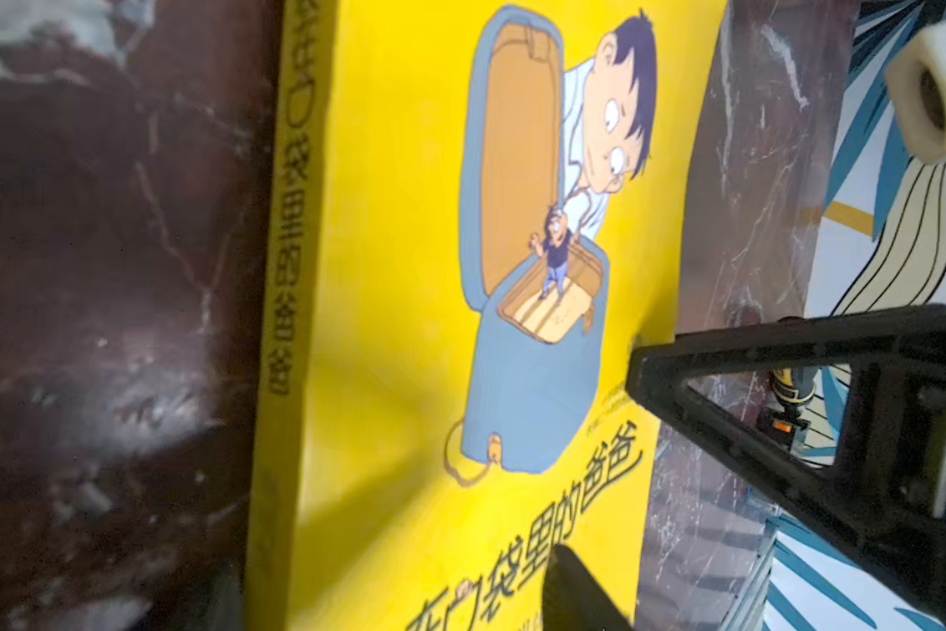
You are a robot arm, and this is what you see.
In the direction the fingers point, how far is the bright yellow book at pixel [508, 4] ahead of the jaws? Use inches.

Close to 1.9in.

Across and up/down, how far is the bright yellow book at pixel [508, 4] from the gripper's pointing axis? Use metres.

Shift 0.021m to the right and 0.079m up.

